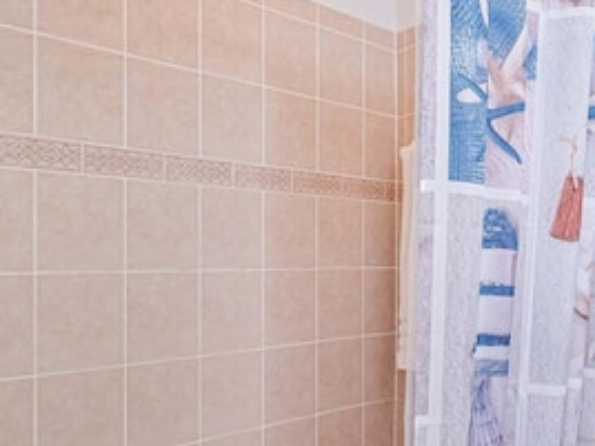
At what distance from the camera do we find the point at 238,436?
5.64ft

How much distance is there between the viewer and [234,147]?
5.76 ft

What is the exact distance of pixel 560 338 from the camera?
121cm

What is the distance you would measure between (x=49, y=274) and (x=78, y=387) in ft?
0.95

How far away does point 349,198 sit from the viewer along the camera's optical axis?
6.48ft

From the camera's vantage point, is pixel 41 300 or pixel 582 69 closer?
pixel 582 69

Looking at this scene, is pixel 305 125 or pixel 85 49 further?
pixel 305 125

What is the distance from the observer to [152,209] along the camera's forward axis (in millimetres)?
1622

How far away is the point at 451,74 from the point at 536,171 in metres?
0.33

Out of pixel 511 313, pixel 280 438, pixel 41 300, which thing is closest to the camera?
pixel 511 313

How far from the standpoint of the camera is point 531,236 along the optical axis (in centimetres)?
121

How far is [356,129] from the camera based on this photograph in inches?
79.1

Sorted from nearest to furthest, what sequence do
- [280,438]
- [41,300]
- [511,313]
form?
1. [511,313]
2. [41,300]
3. [280,438]

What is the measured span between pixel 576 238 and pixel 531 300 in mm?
193

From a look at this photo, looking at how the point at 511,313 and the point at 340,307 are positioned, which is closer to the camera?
the point at 511,313

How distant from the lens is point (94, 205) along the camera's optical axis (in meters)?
1.55

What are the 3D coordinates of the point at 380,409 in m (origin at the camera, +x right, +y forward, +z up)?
(0.32, 2.00, -0.69)

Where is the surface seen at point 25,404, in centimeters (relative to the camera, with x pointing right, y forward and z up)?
(-61, 145, -44)

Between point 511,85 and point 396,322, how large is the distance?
1101 millimetres

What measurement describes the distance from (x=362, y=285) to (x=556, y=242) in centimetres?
87

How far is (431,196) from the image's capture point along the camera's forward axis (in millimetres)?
1083

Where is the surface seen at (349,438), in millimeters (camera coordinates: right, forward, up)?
(197, 1922, -758)

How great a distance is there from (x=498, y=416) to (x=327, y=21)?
1412 mm
